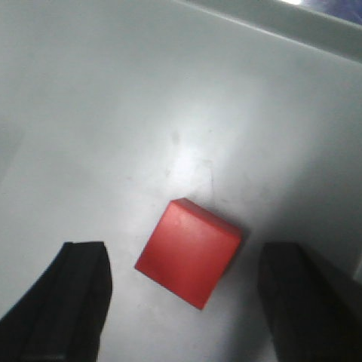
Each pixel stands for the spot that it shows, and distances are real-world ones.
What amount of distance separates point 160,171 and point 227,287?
0.226 ft

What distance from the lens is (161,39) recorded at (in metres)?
0.199

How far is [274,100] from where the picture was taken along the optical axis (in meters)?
0.187

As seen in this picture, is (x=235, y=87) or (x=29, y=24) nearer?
(x=235, y=87)

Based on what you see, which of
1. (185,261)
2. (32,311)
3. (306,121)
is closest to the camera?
(32,311)

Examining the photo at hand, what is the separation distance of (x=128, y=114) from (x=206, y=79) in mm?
46

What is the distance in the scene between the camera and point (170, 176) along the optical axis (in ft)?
0.649

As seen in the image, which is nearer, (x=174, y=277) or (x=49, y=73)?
(x=174, y=277)

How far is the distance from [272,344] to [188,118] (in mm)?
121

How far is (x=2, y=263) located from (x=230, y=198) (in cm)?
14.0

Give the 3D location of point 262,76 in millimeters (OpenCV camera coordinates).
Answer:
(42, -54, 189)

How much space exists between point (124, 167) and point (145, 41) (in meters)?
0.069

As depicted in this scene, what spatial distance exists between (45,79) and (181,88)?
7.9cm

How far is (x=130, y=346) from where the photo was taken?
20.7 cm

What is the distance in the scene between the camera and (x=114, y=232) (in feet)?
0.674

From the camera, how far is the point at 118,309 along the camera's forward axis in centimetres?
20.7

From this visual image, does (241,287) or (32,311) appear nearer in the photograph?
(32,311)

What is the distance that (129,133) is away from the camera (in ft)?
0.662

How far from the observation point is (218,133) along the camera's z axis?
0.192m

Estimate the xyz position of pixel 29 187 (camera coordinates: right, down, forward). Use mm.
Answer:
(-87, 4, 215)

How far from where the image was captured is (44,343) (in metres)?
0.072

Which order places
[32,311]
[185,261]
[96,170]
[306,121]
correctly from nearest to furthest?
[32,311], [185,261], [306,121], [96,170]

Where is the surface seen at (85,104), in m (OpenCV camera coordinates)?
(-0.053, -0.042, 0.206)
